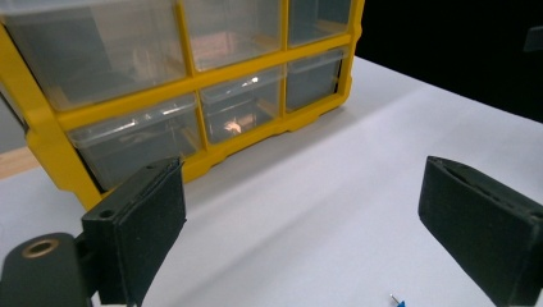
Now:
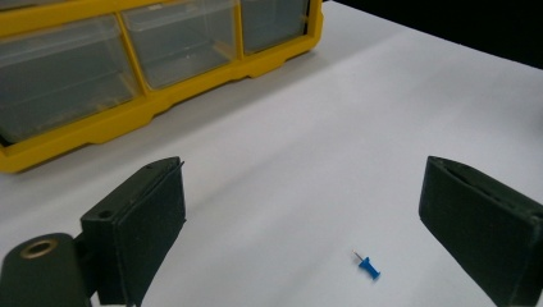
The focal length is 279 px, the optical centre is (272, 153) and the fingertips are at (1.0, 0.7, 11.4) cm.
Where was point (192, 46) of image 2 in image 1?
[246, 110]
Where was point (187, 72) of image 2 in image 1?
[240, 130]
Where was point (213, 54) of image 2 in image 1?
[261, 114]
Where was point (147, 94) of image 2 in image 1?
[208, 148]
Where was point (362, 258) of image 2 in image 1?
[399, 301]
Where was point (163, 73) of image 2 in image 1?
[222, 133]
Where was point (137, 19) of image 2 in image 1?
[211, 94]
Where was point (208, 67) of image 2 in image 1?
[256, 125]
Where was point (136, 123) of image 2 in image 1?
[196, 173]
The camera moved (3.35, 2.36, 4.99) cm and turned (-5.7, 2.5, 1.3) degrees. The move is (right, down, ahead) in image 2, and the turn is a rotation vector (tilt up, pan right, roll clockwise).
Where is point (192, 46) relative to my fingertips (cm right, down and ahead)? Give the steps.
In image 1: (246, 110)
Lens distortion: small
Without the rotation = (246, 110) rotated by (5.7, -2.5, -1.3) degrees = (232, 82)
Parallax in x = 232 - 192 = 40 px
Pixels from centre = 232 - 272 = -40 px
Depth = (focal length × move right - pixels from centre × move ahead) / parallax = (279 × 3.35 - (-40) × 4.99) / 40 = (934.65 - (-199.6)) / 40 = 1134.25 / 40 = 28.4 cm
Right of the camera = (x - centre x) × depth / focal length = (192 - 272) × 28.4 / 279 = -8.1 cm
Down from the camera = (y - centre y) × depth / focal length = (46 - 153) × 28.4 / 279 = -10.9 cm
From the fingertips = (right, down, depth) - fingertips = (-8.1, -10.9, 28.4) - (1.0, 0.7, 11.4) = (-9.1, -11.6, 17.0) cm
Would the fingertips close on that exact spot? no
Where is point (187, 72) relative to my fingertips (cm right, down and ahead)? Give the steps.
In image 1: (240, 130)
Lens distortion: small
Without the rotation = (240, 130) rotated by (5.7, -2.5, -1.3) degrees = (226, 102)
Parallax in x = 226 - 187 = 39 px
Pixels from centre = 226 - 272 = -46 px
Depth = (focal length × move right - pixels from centre × move ahead) / parallax = (279 × 3.35 - (-46) × 4.99) / 39 = (934.65 - (-229.54)) / 39 = 1164.19 / 39 = 29.9 cm
Right of the camera = (x - centre x) × depth / focal length = (187 - 272) × 29.9 / 279 = -9.1 cm
Down from the camera = (y - centre y) × depth / focal length = (72 - 153) × 29.9 / 279 = -8.7 cm
From the fingertips = (right, down, depth) - fingertips = (-9.1, -8.7, 29.9) - (1.0, 0.7, 11.4) = (-10.1, -9.4, 18.5) cm
Would the fingertips close on that exact spot? no
